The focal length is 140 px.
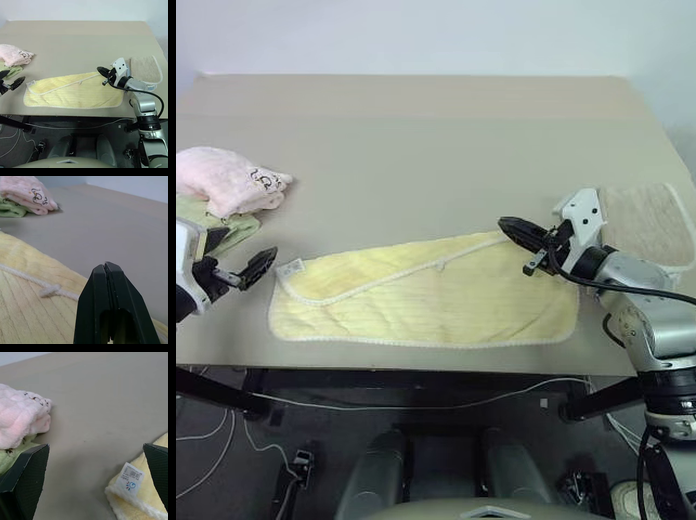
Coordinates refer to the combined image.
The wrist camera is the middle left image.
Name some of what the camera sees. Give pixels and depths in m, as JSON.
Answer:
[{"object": "corded edging", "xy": [24, 276], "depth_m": 0.221}]

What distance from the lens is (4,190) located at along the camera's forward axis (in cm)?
37.1

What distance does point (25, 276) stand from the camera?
22.1cm

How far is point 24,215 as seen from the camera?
0.445 meters

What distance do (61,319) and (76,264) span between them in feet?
0.340

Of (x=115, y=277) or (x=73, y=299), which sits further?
(x=73, y=299)

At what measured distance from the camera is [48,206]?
1.447 feet

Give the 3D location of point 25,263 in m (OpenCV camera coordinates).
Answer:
(-0.100, 0.005, 0.243)

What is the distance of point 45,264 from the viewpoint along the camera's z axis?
239 millimetres

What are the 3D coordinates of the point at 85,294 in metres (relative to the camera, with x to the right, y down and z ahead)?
(0.001, 0.017, 0.069)

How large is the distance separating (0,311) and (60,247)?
6.19 inches

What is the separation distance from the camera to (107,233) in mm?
340

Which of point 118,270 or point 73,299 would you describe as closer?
point 118,270

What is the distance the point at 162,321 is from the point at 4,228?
0.406m

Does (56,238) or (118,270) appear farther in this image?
(56,238)

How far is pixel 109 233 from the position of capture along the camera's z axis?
0.339 metres

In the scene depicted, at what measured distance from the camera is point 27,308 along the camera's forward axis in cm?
17.9

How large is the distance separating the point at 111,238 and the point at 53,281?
0.570 feet
